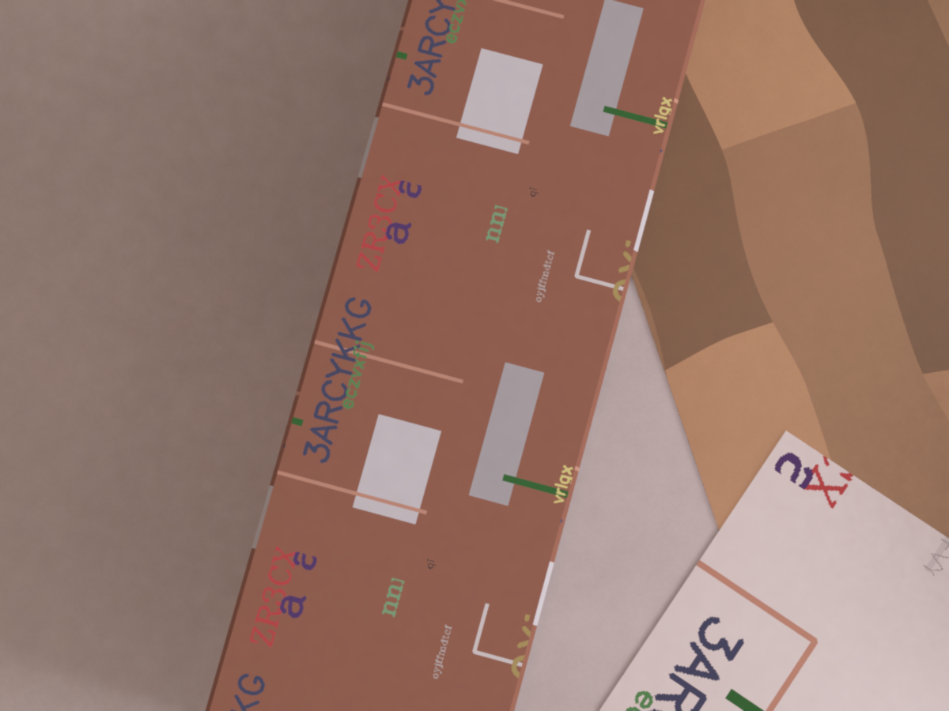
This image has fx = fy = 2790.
[INFO] camera range to the point at (451,73) (cm): 51.5
[INFO] nearer of the point at (653,215) and the point at (608,239): point at (608,239)
[INFO] the point at (682,41) z-depth (cm): 51.6
[INFO] the point at (581,412) depth value (cm): 50.5
[INFO] the point at (628,597) observed depth (cm): 66.0
[INFO] the point at (682,41) to the point at (37,641) dist (cm): 23.7
[INFO] depth reading for the point at (37,641) (cm): 65.9
